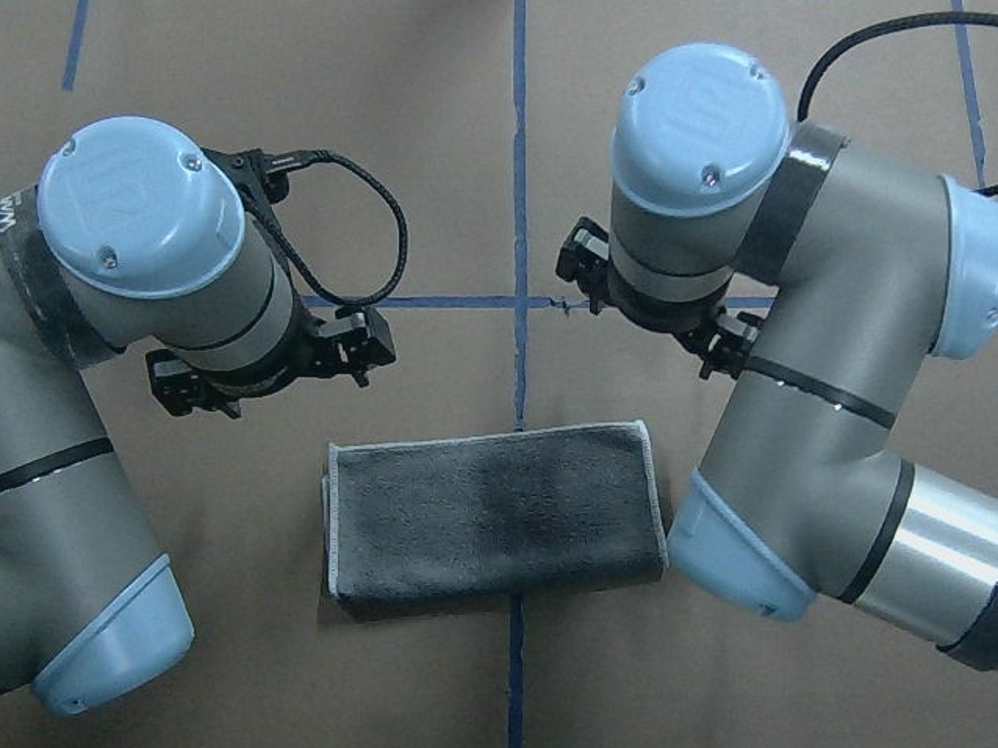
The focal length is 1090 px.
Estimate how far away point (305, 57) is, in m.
0.982
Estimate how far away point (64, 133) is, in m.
0.945
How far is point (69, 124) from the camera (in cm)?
94.9
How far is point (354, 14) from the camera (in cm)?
99.6
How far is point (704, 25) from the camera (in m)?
0.998
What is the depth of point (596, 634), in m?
0.800
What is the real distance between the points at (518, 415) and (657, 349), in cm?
12.7
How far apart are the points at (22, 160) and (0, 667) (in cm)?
60.3
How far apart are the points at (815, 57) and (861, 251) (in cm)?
56.8
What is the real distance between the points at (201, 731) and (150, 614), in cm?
31.1
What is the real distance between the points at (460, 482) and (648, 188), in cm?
38.5
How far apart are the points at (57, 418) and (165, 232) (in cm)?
10.2
